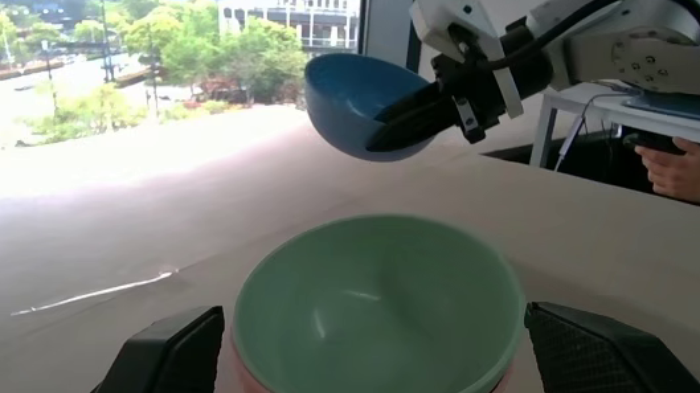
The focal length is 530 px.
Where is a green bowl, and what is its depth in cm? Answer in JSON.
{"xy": [383, 319], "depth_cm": 28.3}
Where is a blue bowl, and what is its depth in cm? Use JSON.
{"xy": [361, 85], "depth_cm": 43.9}
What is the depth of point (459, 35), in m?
0.322
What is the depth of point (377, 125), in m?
0.372
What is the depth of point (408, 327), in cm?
27.7
